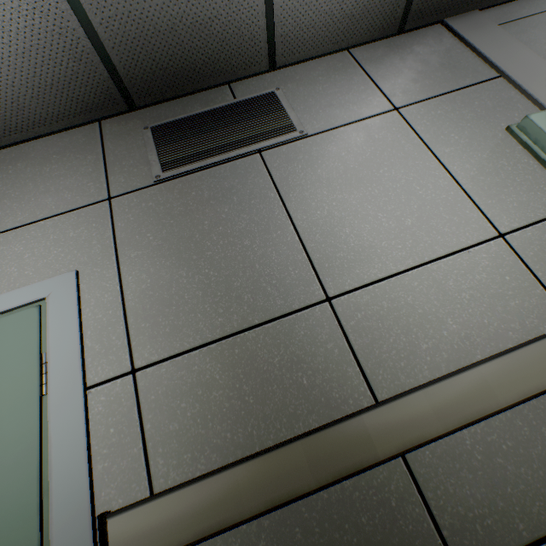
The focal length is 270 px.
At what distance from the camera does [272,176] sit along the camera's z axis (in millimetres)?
1574

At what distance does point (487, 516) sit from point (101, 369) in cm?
156

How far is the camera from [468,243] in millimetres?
1334

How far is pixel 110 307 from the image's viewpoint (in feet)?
4.30

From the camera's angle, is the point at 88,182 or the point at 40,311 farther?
the point at 88,182

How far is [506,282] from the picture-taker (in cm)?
125

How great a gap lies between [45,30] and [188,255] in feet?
4.44

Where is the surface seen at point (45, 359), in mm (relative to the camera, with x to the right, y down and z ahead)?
(-1009, 384, 1212)

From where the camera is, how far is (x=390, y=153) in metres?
1.59

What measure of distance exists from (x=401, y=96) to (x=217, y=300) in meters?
1.75

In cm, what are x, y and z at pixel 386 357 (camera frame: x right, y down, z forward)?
(48, 36, 115)

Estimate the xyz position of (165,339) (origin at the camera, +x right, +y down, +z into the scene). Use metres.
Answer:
(-0.48, 0.30, 1.23)

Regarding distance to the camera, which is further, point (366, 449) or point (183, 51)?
point (183, 51)

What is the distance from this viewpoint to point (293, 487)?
95cm

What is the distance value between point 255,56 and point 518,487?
101 inches

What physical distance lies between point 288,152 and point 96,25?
3.91 ft

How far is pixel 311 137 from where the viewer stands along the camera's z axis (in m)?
1.68

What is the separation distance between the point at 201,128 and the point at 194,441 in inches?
68.2

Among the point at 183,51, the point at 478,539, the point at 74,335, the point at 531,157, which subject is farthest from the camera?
the point at 183,51

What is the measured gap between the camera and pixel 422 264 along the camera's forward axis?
4.28 feet

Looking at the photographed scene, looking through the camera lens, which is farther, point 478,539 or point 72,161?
point 72,161

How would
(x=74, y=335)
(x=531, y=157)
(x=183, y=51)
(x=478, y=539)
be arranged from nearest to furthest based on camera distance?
(x=478, y=539) → (x=74, y=335) → (x=531, y=157) → (x=183, y=51)

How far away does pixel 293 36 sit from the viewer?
1.80 metres
